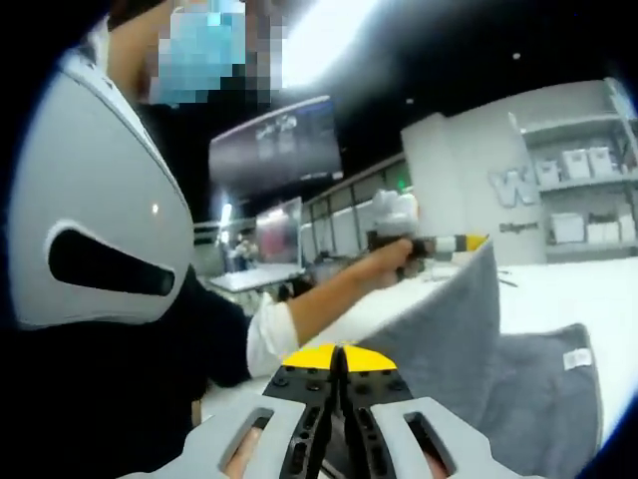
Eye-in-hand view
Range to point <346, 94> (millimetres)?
2191

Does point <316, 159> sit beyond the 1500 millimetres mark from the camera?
No.

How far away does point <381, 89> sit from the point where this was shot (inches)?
80.7

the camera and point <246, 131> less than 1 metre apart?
Yes.

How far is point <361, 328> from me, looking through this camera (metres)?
0.469

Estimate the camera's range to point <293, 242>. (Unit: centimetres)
71.5

